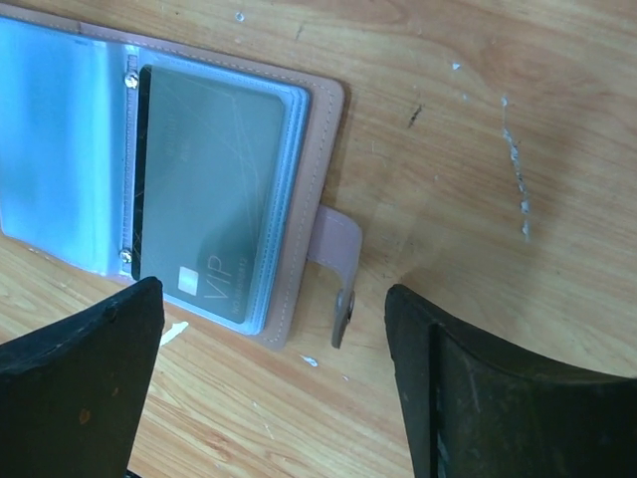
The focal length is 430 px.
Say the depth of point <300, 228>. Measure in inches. 6.1 inches
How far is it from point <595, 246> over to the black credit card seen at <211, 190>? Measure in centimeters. 12.2 centimeters
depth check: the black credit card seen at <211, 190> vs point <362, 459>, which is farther point <362, 459>
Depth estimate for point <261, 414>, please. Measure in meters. 0.195 meters
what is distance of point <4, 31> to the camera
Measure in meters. 0.153 meters
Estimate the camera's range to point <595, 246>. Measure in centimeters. 13.0 centimeters
